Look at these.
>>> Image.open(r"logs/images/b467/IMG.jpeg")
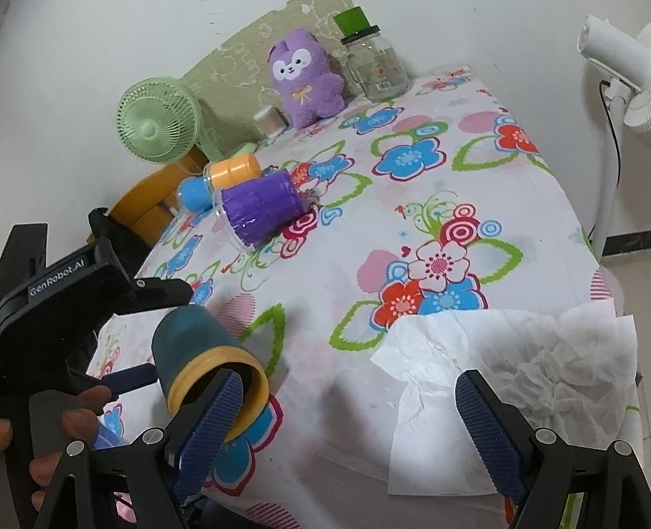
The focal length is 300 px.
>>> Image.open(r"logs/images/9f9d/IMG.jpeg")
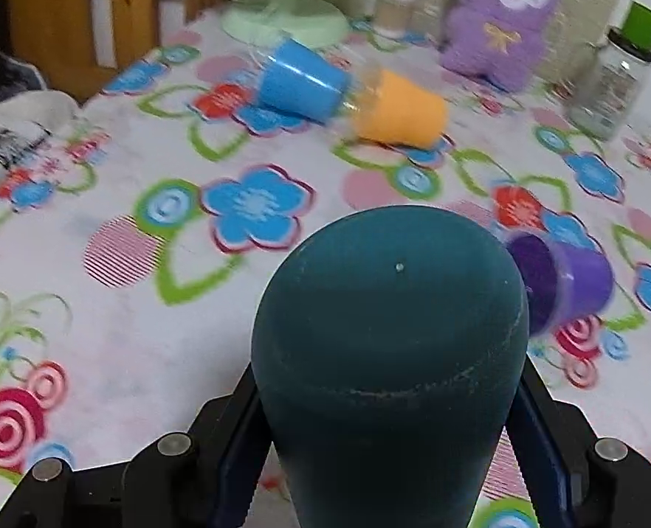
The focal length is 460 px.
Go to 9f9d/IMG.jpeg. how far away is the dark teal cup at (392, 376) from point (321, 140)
13.9 inches
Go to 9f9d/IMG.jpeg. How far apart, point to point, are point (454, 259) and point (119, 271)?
10.2 inches
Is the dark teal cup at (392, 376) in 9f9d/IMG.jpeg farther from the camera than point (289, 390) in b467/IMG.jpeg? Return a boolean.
false
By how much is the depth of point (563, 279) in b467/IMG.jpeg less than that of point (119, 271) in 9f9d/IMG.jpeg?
6.2 inches
